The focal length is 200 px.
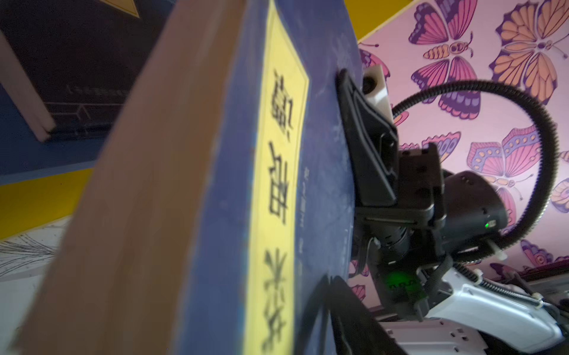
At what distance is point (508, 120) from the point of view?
47.4 cm

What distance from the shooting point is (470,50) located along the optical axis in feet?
1.526

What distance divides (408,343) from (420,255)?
23.8 cm

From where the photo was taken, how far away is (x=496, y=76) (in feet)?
1.523

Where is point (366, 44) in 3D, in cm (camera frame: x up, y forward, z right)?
(31.2, 51.6, 24.2)

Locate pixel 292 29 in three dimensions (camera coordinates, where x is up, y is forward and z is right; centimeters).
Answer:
(4.2, 6.2, 0.6)

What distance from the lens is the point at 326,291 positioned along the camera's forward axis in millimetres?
85

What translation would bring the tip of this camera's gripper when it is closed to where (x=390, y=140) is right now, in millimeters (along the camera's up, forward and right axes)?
(73, 50, 86)

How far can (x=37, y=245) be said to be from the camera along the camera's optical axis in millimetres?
191

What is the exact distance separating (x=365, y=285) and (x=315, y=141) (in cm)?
73.2

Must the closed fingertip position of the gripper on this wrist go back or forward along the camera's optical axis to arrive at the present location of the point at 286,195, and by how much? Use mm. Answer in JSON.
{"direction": "back", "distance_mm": 33}

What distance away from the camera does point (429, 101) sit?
19.87 inches

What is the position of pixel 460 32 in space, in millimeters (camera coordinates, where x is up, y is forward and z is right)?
(306, 463, 437)

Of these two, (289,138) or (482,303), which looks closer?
(289,138)

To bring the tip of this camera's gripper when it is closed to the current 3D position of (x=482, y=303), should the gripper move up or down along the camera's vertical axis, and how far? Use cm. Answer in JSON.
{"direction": "down", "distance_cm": 9.4}

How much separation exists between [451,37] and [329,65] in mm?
603

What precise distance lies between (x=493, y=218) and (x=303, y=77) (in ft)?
0.683

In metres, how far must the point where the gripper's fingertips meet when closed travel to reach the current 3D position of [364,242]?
0.121

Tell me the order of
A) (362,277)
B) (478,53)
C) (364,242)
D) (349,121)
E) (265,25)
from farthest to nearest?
(362,277)
(478,53)
(364,242)
(349,121)
(265,25)

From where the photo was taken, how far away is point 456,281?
0.800 ft

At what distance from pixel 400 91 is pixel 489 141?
24.1cm

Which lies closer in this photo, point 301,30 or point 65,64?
point 301,30

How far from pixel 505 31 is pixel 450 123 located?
7.81 inches

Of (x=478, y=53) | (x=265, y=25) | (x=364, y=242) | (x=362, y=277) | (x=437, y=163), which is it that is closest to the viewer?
(x=265, y=25)

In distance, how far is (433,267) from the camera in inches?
7.92

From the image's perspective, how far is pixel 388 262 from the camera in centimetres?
20.2

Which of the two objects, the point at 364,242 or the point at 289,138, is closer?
the point at 289,138
